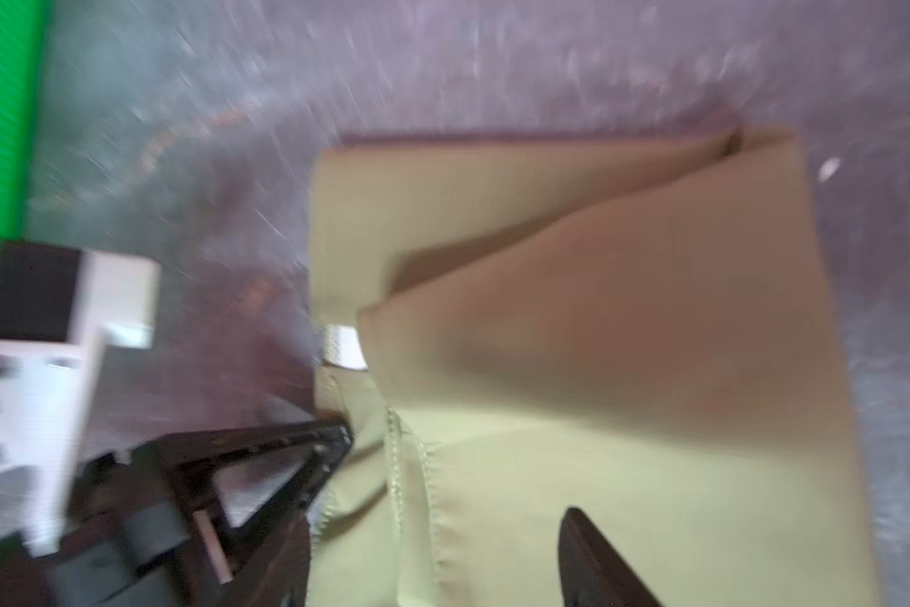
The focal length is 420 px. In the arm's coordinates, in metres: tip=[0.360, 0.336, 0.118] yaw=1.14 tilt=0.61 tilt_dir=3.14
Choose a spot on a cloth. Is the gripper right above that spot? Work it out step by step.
Cloth: pixel (634, 300)
Where the gripper would land: (477, 447)
Error right in the picture ≈ 0.059 m
Error up in the picture ≈ 0.054 m
Picture right, in the arm's axes = (cos(yaw), sin(yaw)) = (cos(1.14), sin(1.14)) = (0.418, 0.909)
Picture up, in the arm's axes = (-sin(yaw), cos(yaw)) = (-0.909, 0.418)
Move = error right · picture right + error up · picture up = 0.059 · (0.418, 0.909) + 0.054 · (-0.909, 0.418) = (-0.024, 0.076) m
Target = tip + move = (0.360, 0.336) + (-0.024, 0.076) = (0.336, 0.412) m
Distance to move = √((-0.024)² + 0.076²) = 0.080 m
Lined up (within 0.02 m)? 0.080 ≥ 0.02, so no
